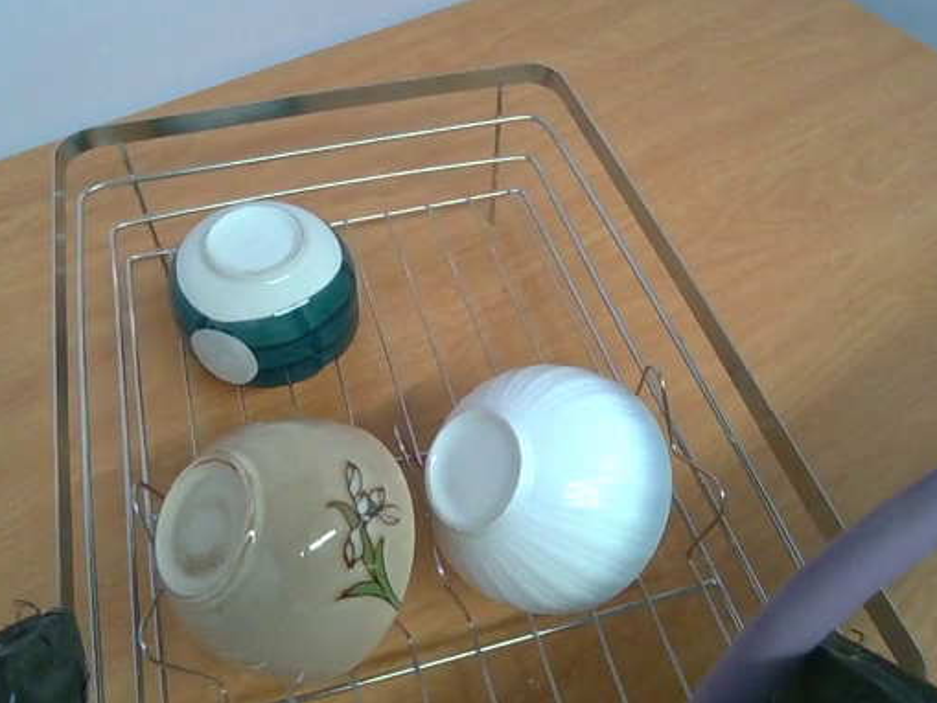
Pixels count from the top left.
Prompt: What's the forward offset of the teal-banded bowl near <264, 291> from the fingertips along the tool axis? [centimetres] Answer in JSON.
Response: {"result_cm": 30.2}

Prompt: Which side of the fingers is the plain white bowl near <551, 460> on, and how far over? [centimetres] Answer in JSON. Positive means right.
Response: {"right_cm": 5.2}

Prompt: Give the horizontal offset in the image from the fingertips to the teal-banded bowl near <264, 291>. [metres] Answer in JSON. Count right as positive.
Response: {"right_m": -0.087}

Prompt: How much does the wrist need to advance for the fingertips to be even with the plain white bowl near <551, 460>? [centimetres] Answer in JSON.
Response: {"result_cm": 18.4}

